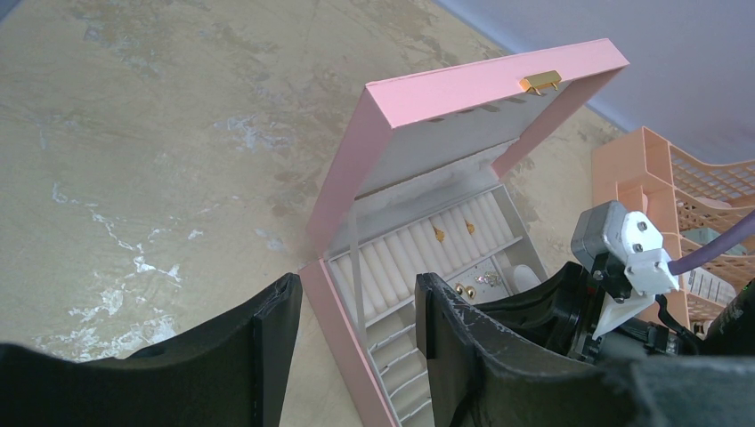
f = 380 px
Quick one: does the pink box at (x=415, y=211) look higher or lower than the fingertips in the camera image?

higher

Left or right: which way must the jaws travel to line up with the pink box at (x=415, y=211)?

right

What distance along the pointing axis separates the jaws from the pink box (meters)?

0.170

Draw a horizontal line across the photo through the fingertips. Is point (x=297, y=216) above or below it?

above

